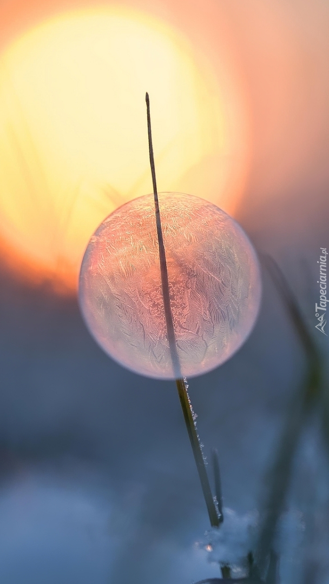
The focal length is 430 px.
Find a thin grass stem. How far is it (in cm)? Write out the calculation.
Position in the image: (175, 352)
Opposite edges: (145, 95), (212, 525)
Span in pixels = sqrt((212 - 145)**2 + (525 - 95)**2) = 435 px
True span ~ 8.2 cm
Depth = focal length * true span / span in pixels = 430 * 8.2 / 435 = 8.1 cm
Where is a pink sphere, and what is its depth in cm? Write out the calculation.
Position in the image: (191, 277)
Opposite edges: (80, 278), (260, 292)
Span in pixels = sqrt((260 - 80)**2 + (292 - 278)**2) = 181 px
True span ~ 3.4 cm
Depth = focal length * true span / span in pixels = 430 * 3.4 / 181 = 8.1 cm
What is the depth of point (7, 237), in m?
0.099
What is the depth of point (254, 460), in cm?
8.0
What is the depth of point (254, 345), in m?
0.088
